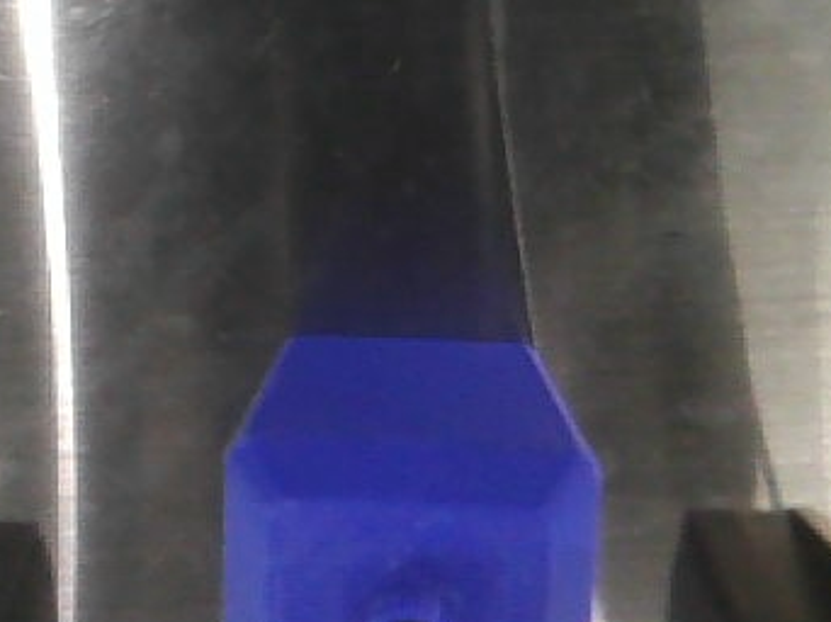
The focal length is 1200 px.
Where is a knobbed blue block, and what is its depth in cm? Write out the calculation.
Pixel: (414, 479)
Endpoints: (224, 565), (593, 576)
Apparent span = sqrt((593 - 224)**2 + (576 - 565)**2) = 369 px
Actual span ~ 4.3 cm
Distance = focal length * actual span / apparent span = 1200 * 4.3 / 369 = 14.0 cm
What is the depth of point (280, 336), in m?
0.217
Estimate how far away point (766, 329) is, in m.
0.214
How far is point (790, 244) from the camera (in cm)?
21.2
